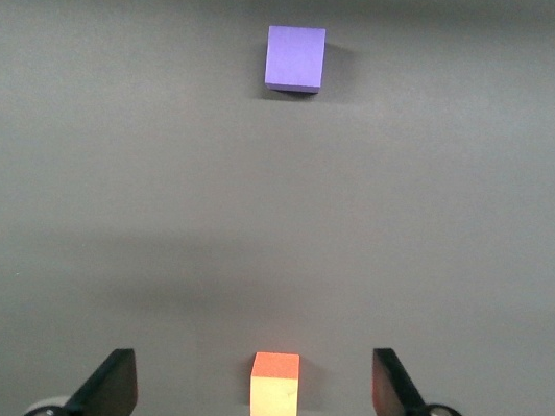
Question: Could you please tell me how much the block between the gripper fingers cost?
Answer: Sorry, the photo can't show that.

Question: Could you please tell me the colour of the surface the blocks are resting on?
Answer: It's grey.

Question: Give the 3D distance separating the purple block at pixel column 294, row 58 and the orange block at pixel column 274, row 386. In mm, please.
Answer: 395 mm.

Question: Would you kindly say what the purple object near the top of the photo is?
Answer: It is a small cube-shaped block.

